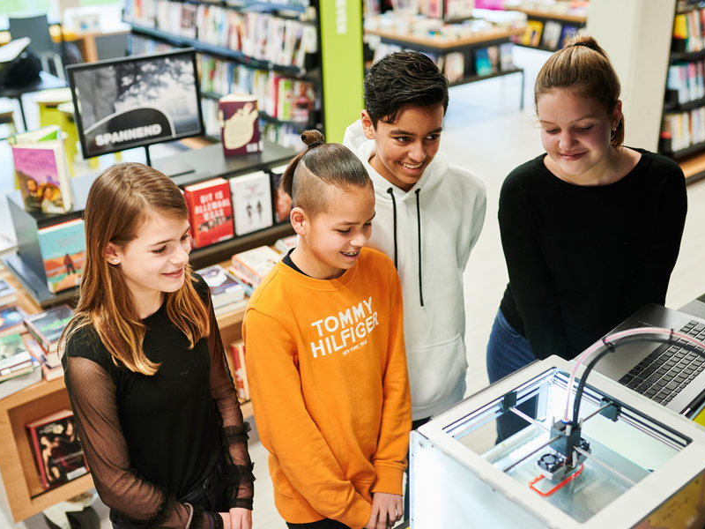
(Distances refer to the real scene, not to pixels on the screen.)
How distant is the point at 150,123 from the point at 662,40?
3881 millimetres

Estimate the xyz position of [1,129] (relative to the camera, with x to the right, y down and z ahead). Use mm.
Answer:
(-3884, -1498, 7881)

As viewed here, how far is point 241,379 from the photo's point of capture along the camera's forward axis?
306cm

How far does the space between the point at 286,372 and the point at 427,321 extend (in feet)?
1.43

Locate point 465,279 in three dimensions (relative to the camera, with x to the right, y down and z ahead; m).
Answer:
(0.70, 0.09, 4.27)

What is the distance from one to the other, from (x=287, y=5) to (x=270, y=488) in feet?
13.1

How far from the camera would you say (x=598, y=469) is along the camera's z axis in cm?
92

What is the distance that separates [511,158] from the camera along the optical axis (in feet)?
20.4

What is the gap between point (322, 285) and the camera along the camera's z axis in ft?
4.88

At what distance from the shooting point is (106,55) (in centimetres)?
856

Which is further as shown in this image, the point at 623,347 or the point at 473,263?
the point at 473,263

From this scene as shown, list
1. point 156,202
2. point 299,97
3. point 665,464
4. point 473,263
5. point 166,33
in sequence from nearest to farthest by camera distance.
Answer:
point 665,464 < point 156,202 < point 473,263 < point 299,97 < point 166,33

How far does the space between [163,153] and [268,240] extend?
3990mm

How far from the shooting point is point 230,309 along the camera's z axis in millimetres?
2853

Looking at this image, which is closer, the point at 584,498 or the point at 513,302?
the point at 584,498

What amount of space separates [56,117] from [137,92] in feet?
13.9

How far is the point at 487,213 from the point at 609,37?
1.49 metres

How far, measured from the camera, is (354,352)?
1.54 m

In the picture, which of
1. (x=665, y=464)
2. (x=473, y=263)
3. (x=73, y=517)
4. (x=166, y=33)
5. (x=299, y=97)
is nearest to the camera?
(x=665, y=464)

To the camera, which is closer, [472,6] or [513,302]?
[513,302]

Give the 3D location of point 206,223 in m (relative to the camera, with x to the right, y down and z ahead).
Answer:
(-0.61, -0.17, 2.97)

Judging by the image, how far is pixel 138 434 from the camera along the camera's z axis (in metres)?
1.51

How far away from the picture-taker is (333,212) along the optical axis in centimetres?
140
